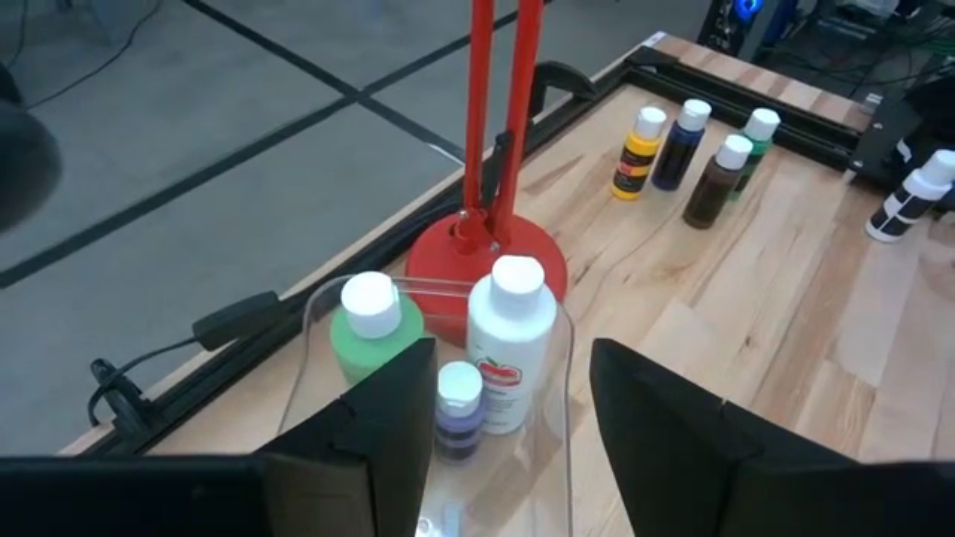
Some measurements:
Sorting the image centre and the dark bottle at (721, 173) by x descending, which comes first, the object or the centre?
The object.
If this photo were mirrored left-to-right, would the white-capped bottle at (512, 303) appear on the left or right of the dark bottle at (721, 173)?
Right.
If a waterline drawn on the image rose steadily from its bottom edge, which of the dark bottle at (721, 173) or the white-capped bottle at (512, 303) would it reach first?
The white-capped bottle.
